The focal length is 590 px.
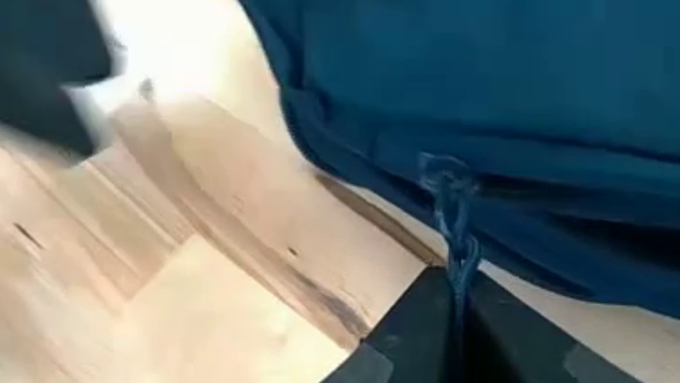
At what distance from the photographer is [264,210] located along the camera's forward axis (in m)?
0.21

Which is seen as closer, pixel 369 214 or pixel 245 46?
pixel 369 214

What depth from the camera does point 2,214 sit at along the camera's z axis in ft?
0.81

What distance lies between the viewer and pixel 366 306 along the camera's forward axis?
0.612ft

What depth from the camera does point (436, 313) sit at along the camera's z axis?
8.2 centimetres

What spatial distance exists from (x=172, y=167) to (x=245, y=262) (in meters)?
0.05

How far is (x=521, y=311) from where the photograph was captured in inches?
3.23

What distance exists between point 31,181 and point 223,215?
8.9 centimetres

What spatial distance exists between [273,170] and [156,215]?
4.7 cm

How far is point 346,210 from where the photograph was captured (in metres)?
0.20

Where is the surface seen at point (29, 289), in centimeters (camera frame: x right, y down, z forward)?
(-11.2, 3.6, 22.5)

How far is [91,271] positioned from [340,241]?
0.09 meters

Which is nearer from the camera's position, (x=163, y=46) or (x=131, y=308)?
(x=131, y=308)

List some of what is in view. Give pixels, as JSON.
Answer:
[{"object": "zipper slider", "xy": [443, 179]}]

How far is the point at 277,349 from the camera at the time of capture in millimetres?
188

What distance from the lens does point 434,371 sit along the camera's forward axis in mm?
65

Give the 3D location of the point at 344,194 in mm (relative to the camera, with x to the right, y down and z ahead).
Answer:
(2, 1, 208)

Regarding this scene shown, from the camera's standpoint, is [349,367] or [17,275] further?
[17,275]
